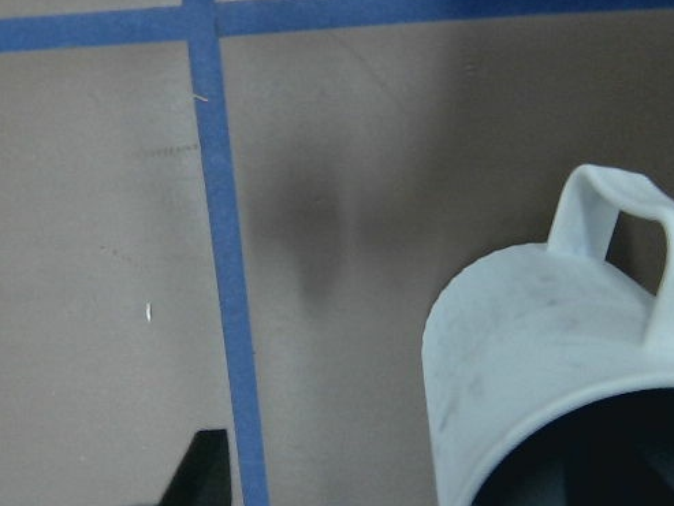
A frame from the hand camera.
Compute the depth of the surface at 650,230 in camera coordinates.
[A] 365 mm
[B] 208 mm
[B] 208 mm
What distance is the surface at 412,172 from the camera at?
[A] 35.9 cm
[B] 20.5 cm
[B] 20.5 cm
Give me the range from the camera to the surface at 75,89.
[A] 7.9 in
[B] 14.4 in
[A] 7.9 in
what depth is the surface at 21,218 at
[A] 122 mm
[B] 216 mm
[B] 216 mm
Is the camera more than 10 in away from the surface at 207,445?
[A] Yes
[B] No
[B] No
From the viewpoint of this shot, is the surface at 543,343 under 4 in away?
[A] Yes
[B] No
[B] No
